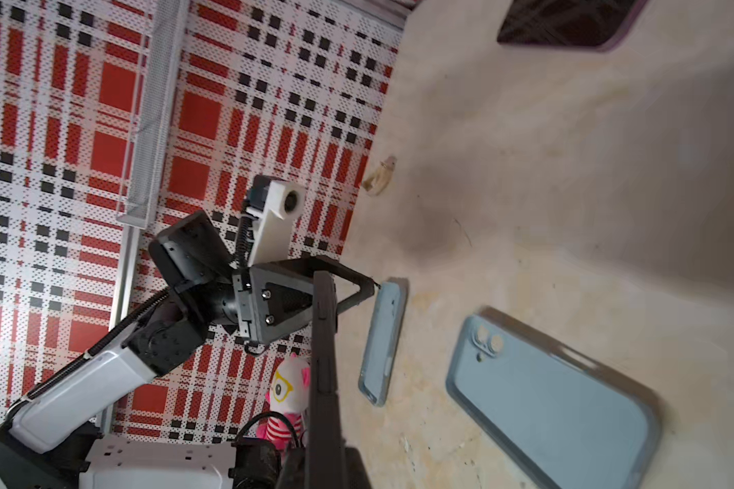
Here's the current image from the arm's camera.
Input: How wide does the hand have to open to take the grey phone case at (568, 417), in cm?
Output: About 8.1cm
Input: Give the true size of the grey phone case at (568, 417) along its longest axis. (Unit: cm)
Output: About 15.1cm
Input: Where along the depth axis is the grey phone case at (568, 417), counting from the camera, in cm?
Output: About 21.2cm
